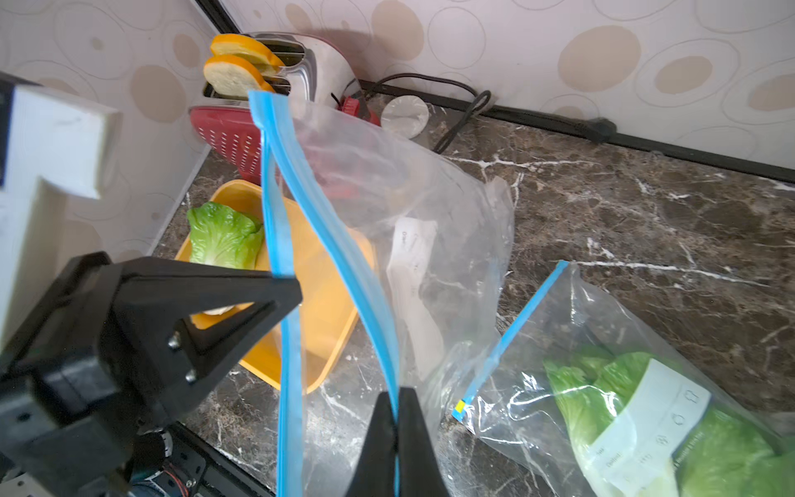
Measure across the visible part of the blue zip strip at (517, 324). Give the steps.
Actual size ≈ 24.0 cm
Opposite edges: (463, 402), (562, 261)
Size in the image = √((562 − 463)² + (402 − 261)²) = 172 px
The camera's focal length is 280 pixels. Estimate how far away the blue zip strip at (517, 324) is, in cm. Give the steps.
Distance = focal length × actual size ÷ size in the image = 280 × 24.0 ÷ 172 = 39.1 cm
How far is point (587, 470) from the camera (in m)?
0.331
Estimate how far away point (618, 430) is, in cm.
30.7
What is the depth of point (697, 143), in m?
0.464
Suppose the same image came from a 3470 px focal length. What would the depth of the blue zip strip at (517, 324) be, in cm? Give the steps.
Distance = focal length × actual size ÷ size in the image = 3470 × 24.0 ÷ 172 = 484.2 cm
